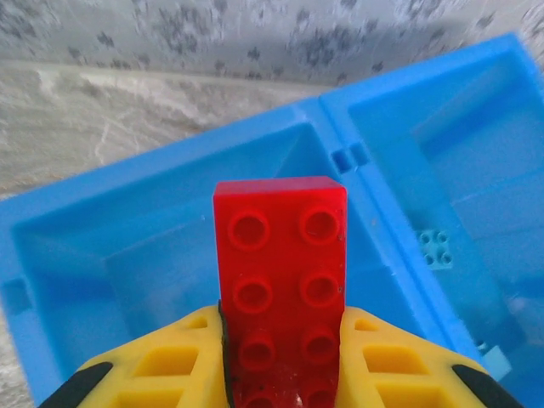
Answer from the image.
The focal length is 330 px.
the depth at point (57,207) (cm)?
Estimated at 12.8 centimetres.
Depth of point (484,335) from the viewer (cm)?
Close to 27.2 centimetres.
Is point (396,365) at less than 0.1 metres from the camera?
Yes.
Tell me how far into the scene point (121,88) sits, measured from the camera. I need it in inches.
I'd estimate 10.4 inches.
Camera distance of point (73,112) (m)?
Roughly 0.252 metres from the viewpoint.
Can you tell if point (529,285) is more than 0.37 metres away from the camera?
No.
